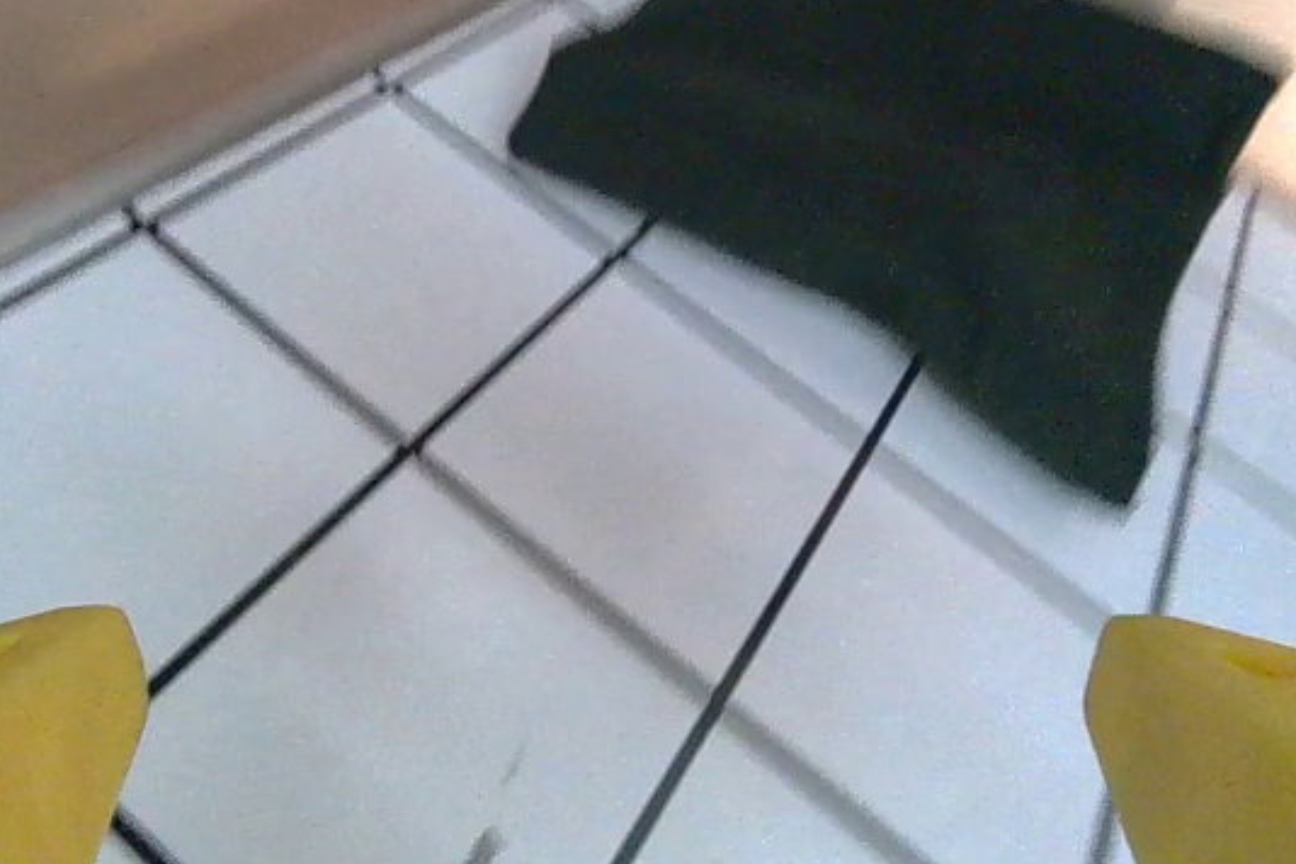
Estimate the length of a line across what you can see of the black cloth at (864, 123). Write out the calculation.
True size ≈ 21.7 cm
Opposite edges: (640, 12), (1177, 280)
Apparent size = √((1177 - 640)² + (280 - 12)²) = 600 px
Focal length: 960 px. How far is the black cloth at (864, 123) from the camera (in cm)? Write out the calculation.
Distance from the camera = focal length × true size / apparent size = 960 × 21.7 / 600 = 34.7 cm
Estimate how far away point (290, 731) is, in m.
0.201
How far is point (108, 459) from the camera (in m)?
0.224
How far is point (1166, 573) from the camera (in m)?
0.302
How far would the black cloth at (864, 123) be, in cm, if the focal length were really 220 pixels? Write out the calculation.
Distance from the camera = focal length × true size / apparent size = 220 × 21.7 / 600 = 8.0 cm
